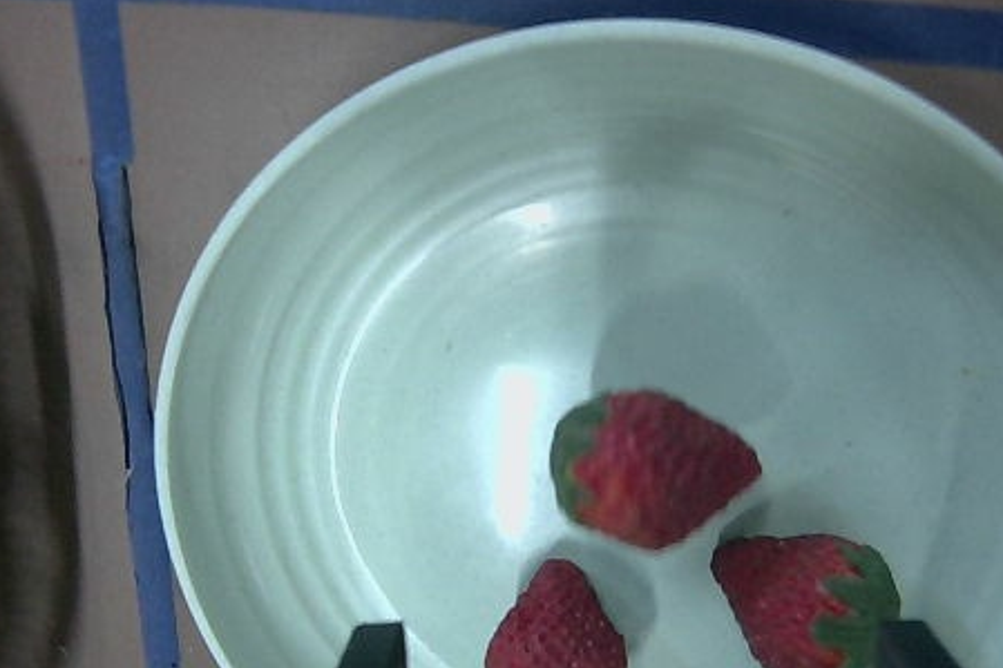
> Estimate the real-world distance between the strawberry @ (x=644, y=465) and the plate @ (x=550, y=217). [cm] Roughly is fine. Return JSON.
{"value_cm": 5}
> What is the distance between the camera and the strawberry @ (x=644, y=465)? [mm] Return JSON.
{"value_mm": 199}
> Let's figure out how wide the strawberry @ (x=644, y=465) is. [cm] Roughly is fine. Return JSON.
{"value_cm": 4}
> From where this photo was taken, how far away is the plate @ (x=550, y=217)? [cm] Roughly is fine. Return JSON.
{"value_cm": 20}
